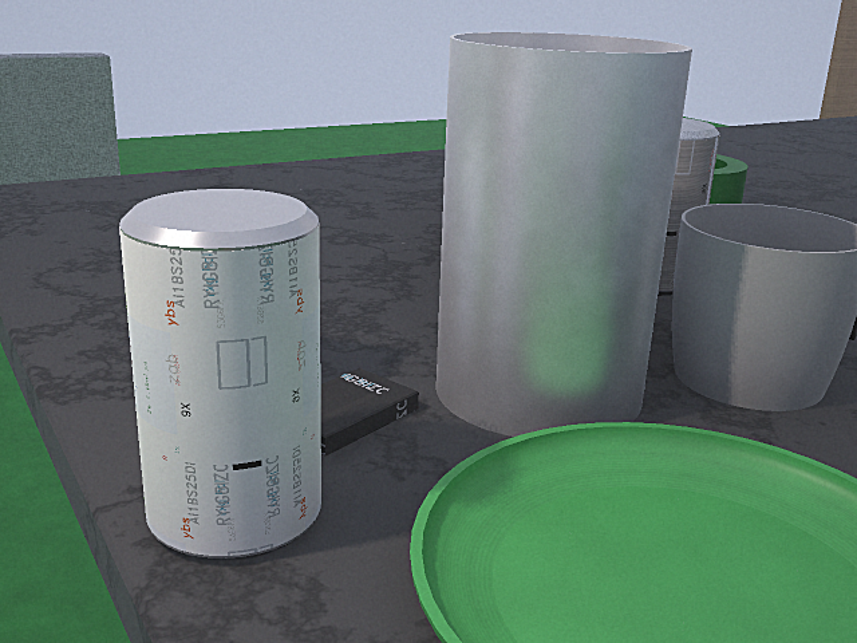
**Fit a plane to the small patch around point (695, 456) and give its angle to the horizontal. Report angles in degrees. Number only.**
29

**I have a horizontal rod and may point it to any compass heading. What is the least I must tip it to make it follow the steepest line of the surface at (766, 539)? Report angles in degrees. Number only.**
0

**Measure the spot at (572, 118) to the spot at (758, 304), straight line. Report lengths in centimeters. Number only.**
14.0

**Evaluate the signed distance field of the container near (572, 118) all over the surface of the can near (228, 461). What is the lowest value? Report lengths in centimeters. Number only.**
9.2

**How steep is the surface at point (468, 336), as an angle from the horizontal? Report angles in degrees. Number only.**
90

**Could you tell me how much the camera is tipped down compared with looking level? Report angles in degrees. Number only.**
21

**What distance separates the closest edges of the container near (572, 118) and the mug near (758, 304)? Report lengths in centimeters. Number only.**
2.0

